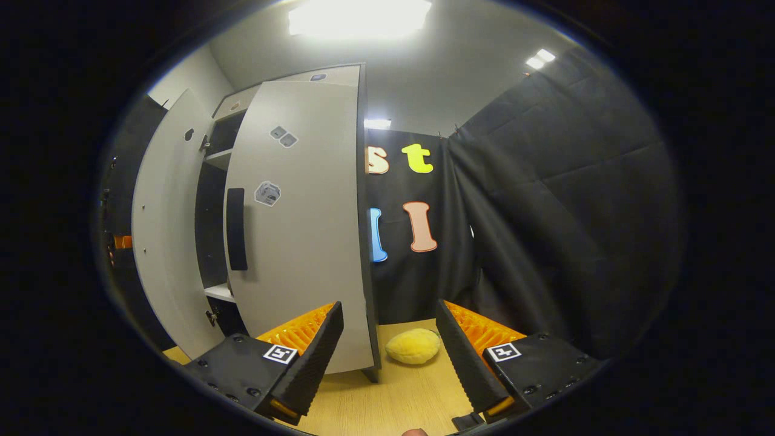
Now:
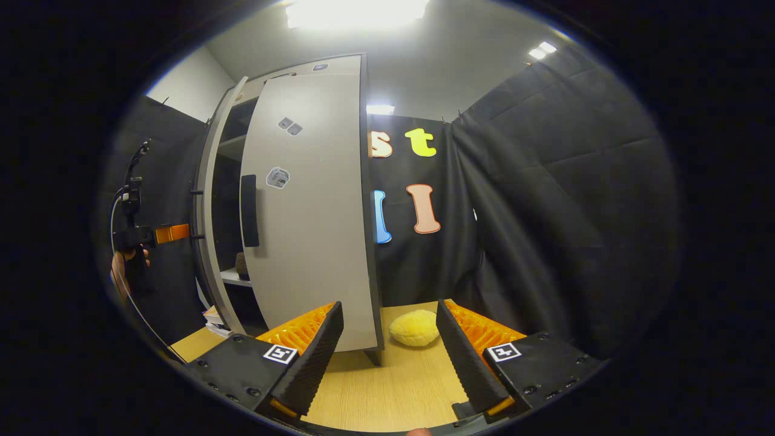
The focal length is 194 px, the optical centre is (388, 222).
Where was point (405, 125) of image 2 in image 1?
[402, 140]
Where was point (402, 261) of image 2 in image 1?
[398, 280]
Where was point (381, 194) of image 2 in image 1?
[377, 211]
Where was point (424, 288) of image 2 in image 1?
[420, 306]
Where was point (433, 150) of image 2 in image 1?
[430, 166]
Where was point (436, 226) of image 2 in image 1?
[432, 244]
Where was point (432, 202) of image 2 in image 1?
[429, 220]
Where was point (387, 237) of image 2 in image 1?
[383, 256]
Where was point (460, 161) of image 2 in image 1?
[457, 177]
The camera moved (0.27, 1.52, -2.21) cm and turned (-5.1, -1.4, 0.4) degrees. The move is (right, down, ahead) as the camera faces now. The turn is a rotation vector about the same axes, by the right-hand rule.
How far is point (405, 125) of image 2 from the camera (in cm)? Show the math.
Same point in image 1: (402, 140)
Lens distortion: too large to triangulate
Estimated depth ≈ 118.7 cm
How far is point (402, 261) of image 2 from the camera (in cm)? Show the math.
Same point in image 1: (398, 280)
Lens distortion: too large to triangulate
Estimated depth ≈ 103.5 cm
